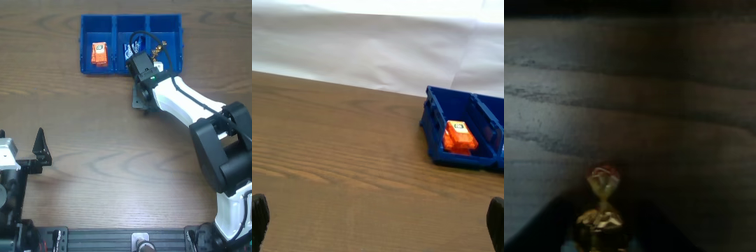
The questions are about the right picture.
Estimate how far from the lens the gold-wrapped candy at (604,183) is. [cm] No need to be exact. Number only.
9
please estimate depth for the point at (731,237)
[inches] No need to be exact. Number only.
4
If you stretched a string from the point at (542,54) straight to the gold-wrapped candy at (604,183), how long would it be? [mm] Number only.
57
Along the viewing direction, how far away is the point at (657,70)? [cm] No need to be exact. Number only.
9
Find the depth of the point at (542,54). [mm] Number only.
87
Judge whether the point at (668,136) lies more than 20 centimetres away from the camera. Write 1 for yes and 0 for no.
0
